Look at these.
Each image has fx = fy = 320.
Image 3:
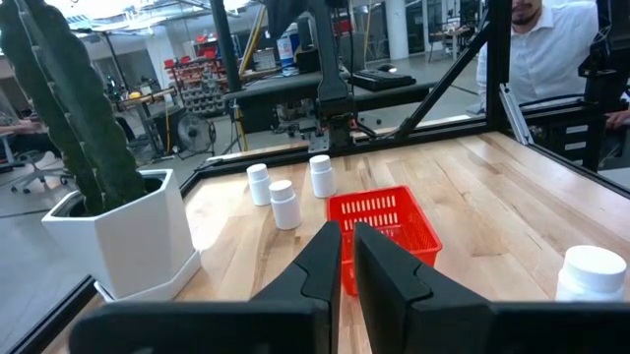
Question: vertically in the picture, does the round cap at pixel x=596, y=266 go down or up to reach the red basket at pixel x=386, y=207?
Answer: Up.

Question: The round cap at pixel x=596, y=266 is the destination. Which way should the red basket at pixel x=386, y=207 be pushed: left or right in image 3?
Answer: Right.

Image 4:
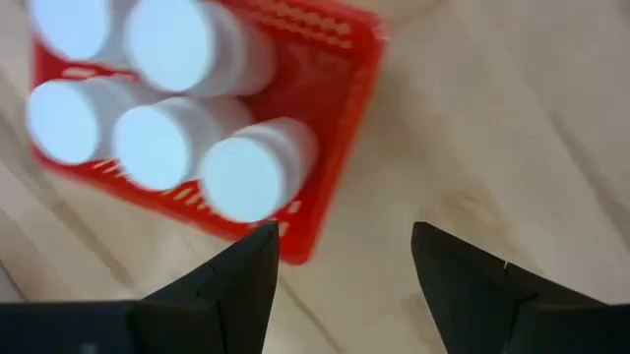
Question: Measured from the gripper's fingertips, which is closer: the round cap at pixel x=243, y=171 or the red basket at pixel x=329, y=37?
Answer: The round cap.

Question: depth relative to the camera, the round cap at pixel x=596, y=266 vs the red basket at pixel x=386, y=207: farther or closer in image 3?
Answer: Closer.

